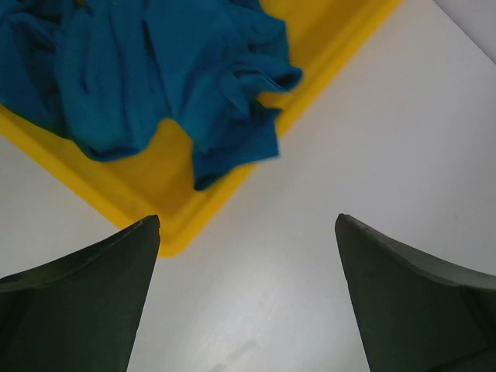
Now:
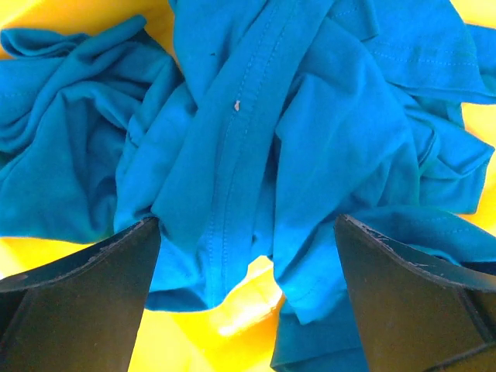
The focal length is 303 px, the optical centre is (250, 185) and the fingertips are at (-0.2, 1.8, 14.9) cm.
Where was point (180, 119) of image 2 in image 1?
[85, 19]
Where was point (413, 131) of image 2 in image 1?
[228, 14]
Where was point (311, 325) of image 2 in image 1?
[210, 153]
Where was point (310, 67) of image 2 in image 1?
out of view
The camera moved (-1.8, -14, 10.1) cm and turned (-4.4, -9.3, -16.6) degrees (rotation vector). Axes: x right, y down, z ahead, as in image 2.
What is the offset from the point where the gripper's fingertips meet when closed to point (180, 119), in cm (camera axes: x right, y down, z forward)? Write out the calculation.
Match in image 1: (85, 19)
Lens distortion: small
With the camera's turn undone = (85, 19) rotated by (4.4, 9.3, 16.6) degrees = (192, -35)
Disparity in y = -35 - 119 = -154 px
Pixels from centre = -35 - 185 = -220 px
Depth = (focal length * move down - pixels from centre * move ahead) / disparity = (303 * (-14) - (-220) * 10.1) / (-154) = (-4242 - (-2222)) / (-154) = -2020 / (-154) = 13.1 cm
Right of the camera = (x - centre x) * depth / focal length = (180 - 250) * 13.1 / 303 = -3.0 cm
Down from the camera = (y - centre y) * depth / focal length = (119 - 185) * 13.1 / 303 = -2.9 cm
Offset = (right, down, depth) - fingertips = (-3.0, -2.9, 13.1) - (-0.2, 1.8, 14.9) = (-2.8, -4.7, -1.8) cm
Between the fingers? no
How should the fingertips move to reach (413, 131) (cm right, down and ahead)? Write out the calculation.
Match in image 1: (228, 14)
Lens distortion: small
With the camera's turn undone = (228, 14) rotated by (4.4, 9.3, 16.6) degrees = (333, -13)
Disparity in y = -13 - 131 = -144 px
Pixels from centre = -13 - 185 = -198 px
Depth = (focal length * move down - pixels from centre * move ahead) / disparity = (303 * (-14) - (-198) * 10.1) / (-144) = (-4242 - (-1999.8)) / (-144) = -2242.2 / (-144) = 15.6 cm
Right of the camera = (x - centre x) * depth / focal length = (413 - 250) * 15.6 / 303 = 8.4 cm
Down from the camera = (y - centre y) * depth / focal length = (131 - 185) * 15.6 / 303 = -2.8 cm
Offset = (right, down, depth) - fingertips = (8.4, -2.8, 15.6) - (-0.2, 1.8, 14.9) = (8.6, -4.6, 0.7) cm
Between the fingers? no
